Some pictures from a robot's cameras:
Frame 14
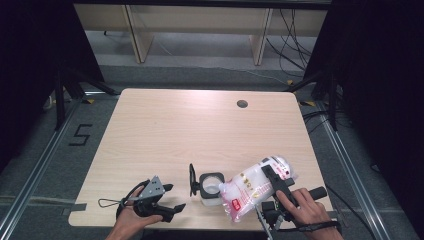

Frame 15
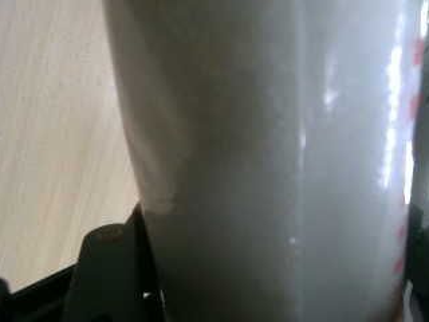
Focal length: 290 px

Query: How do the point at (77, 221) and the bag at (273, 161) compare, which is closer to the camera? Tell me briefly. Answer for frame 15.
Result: That's the bag at (273, 161).
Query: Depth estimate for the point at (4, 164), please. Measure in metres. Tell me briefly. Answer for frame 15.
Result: 0.175 m, roughly.
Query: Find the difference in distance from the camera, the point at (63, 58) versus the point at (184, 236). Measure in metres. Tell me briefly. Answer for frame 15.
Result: The point at (63, 58) is farther by 0.123 m.
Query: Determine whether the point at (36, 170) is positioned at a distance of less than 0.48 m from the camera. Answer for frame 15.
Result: Yes.
